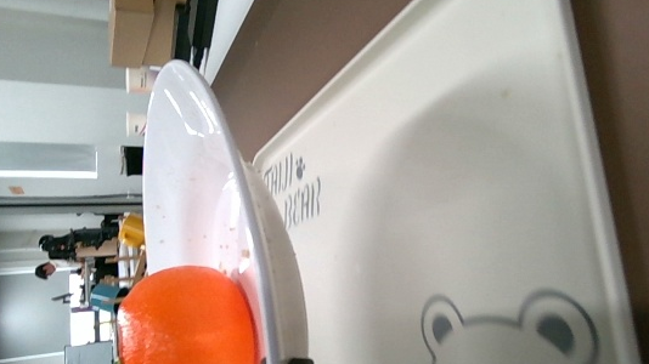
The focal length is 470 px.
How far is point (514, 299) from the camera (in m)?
0.20
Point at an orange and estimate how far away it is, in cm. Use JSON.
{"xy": [186, 329], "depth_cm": 19.6}
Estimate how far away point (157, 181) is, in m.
0.27
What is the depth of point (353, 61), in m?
0.31
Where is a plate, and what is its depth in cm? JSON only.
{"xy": [436, 185], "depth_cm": 24.7}
